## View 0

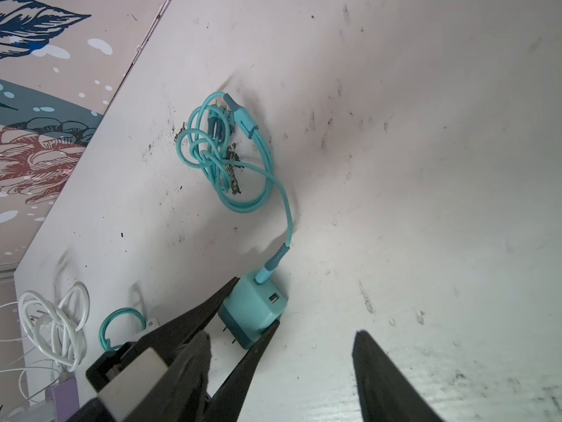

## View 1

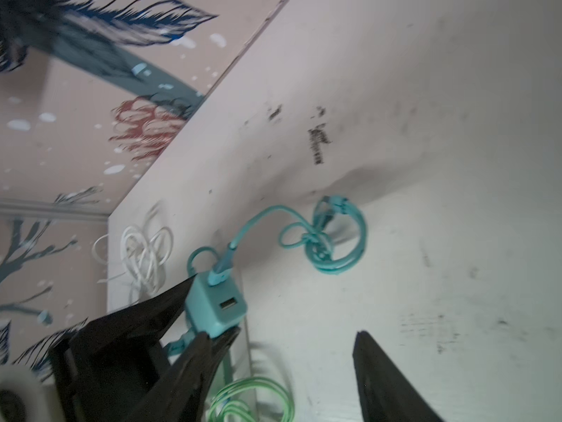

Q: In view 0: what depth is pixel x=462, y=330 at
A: 13.8 cm
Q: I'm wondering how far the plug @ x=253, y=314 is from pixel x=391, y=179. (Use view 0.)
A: 13.7 cm
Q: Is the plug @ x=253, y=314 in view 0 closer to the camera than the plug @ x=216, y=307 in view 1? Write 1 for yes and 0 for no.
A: 0
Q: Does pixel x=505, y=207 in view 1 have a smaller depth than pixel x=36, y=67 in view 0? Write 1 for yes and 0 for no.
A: 1
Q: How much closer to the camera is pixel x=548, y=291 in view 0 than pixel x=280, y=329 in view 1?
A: 17.7 cm
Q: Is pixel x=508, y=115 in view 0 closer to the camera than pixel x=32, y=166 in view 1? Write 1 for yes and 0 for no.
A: 1
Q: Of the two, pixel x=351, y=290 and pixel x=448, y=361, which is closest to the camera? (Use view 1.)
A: pixel x=448, y=361
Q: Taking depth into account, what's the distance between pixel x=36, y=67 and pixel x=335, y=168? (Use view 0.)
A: 43.9 cm
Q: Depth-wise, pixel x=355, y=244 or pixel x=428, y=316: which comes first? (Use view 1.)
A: pixel x=428, y=316
